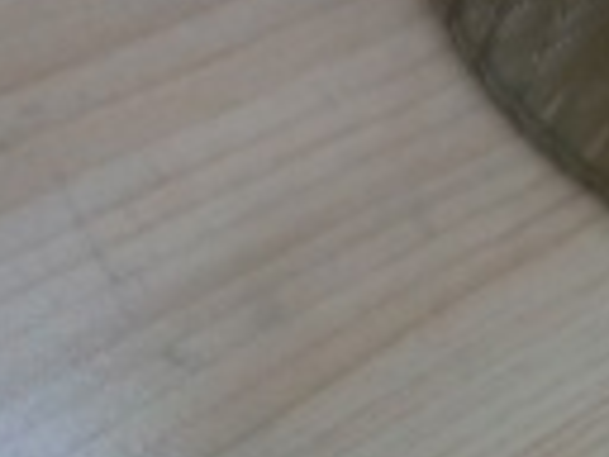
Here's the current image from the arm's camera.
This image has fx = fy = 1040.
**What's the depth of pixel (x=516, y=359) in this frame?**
182 millimeters

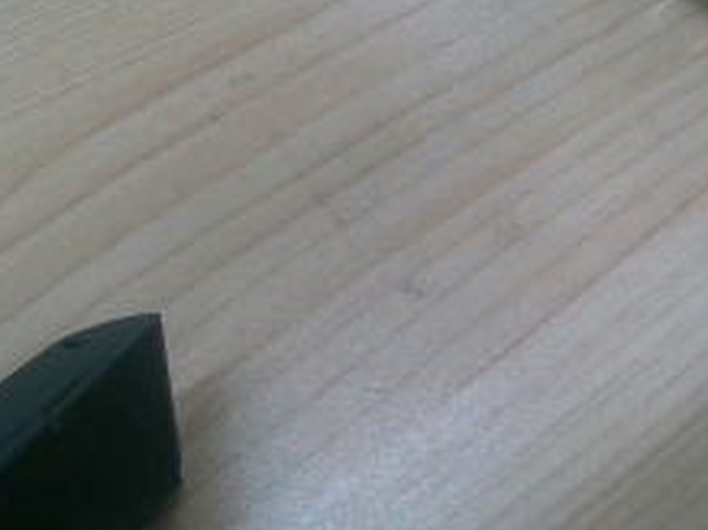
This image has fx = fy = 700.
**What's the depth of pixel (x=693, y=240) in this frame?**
107 millimeters

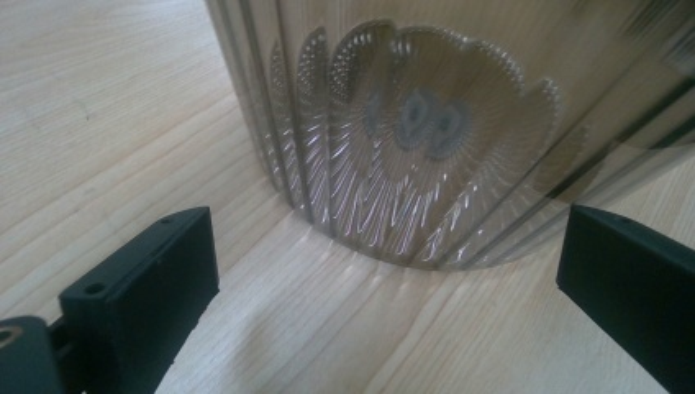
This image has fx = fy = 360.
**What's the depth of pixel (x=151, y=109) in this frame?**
177 millimeters

